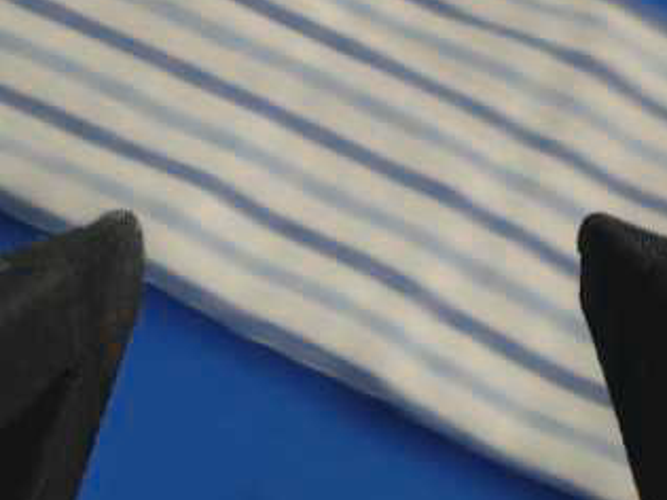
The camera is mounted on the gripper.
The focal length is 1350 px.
Quick check: how far is point column 233, row 85 from point column 600, row 467? Measure in cm. Answer in JSON. Answer: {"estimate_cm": 12.1}
Locate the striped towel and estimate the distance from the camera (cm). Answer in JSON. Answer: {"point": [373, 157], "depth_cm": 31.7}
In this picture, how far from the camera is point column 560, row 276? Measure in cm. Answer in JSON. Answer: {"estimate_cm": 31.0}
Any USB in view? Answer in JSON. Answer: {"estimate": false}
